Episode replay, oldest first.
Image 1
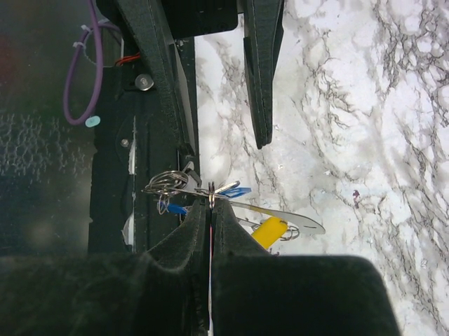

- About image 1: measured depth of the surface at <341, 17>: 0.446 metres.
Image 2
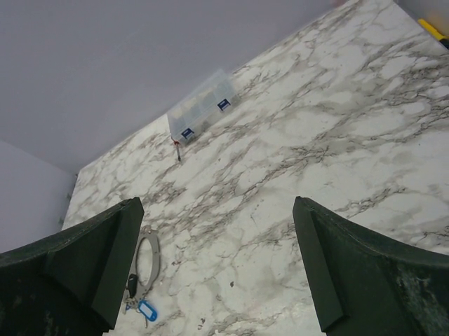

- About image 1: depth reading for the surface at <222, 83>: 0.424 metres.
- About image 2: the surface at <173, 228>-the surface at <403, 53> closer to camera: The surface at <403, 53>.
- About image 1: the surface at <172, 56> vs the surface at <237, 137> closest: The surface at <172, 56>.
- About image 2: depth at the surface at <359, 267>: 0.075 metres.
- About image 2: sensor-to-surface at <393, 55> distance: 0.501 metres.
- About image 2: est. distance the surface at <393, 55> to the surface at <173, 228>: 0.558 metres.
